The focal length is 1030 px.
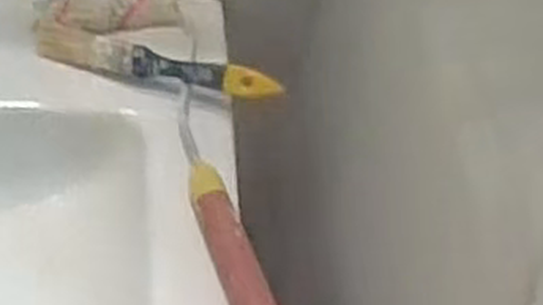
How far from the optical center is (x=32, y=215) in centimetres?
77.0

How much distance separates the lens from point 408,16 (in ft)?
2.67

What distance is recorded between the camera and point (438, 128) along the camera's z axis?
0.83 metres

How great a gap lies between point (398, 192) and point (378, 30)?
132 mm

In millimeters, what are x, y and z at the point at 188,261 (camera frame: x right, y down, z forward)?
(-54, 70, 663)

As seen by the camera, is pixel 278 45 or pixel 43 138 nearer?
pixel 43 138

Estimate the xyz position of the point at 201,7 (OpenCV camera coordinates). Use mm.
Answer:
(-56, -115, 815)

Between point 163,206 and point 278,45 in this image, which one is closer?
point 163,206

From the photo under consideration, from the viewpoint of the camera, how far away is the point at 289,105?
0.88 meters

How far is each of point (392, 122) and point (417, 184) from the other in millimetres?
54

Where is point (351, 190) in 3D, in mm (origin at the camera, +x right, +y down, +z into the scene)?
(66, 32, 868)

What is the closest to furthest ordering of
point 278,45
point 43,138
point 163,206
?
point 163,206 → point 43,138 → point 278,45

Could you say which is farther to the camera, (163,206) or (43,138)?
(43,138)

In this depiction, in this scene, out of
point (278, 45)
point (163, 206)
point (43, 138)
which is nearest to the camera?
point (163, 206)

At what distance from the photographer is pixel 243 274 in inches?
24.99

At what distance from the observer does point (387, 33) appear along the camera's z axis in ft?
2.70

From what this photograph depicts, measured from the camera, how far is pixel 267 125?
2.914 feet

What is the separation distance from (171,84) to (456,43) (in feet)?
0.74

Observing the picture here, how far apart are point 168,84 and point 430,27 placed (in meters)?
0.21

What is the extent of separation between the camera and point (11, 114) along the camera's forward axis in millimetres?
760

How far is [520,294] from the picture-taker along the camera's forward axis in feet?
2.23

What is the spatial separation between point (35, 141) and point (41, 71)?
53mm

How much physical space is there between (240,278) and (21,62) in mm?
250
